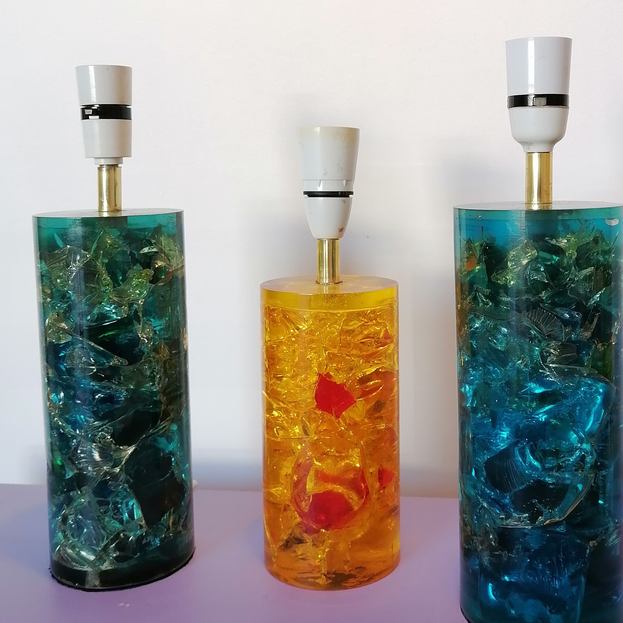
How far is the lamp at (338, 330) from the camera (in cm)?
57.3
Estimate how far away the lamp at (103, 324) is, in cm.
57.6
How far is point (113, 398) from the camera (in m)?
0.530
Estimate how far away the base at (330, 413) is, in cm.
57.7
